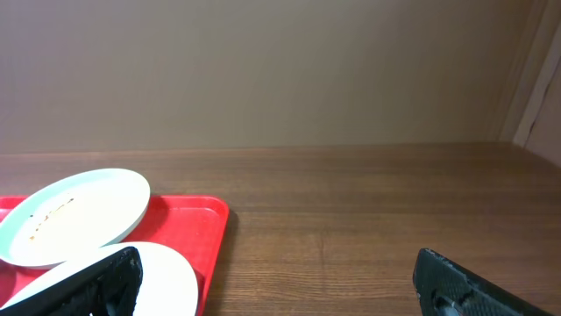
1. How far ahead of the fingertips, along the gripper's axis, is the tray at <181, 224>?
24.7 centimeters.
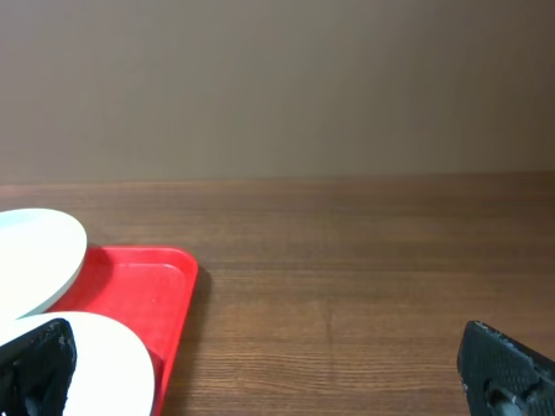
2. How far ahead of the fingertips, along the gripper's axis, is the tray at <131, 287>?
24.7 centimeters.
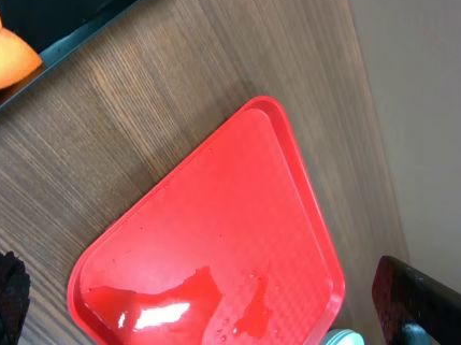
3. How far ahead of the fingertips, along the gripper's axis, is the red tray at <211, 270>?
21.9 centimeters.
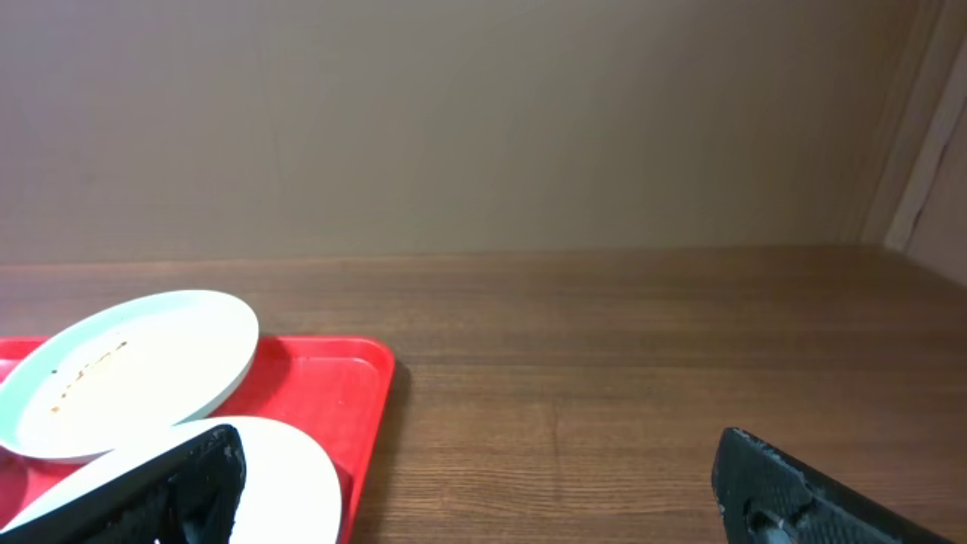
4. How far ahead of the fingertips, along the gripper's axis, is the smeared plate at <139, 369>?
26.3 centimeters.
